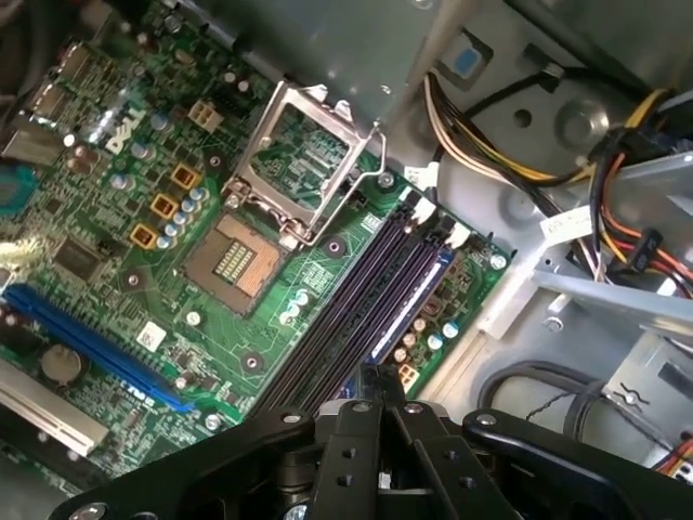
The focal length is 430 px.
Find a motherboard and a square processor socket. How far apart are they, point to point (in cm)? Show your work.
Motherboard: pixel (196, 281), depth ~ 22.0 cm
Square processor socket: pixel (234, 262), depth ~ 22.2 cm
Difference in the image plane ~ 2.1 cm
Depth difference = 22.2 - 22.0 = 0.2 cm
Total distance = sqrt(difference in the image plane**2 + depth difference**2) = sqrt(2.1**2 + 0.2**2) = 2.1 cm
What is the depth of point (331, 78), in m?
0.179
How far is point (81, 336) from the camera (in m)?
0.214
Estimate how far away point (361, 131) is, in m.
0.196
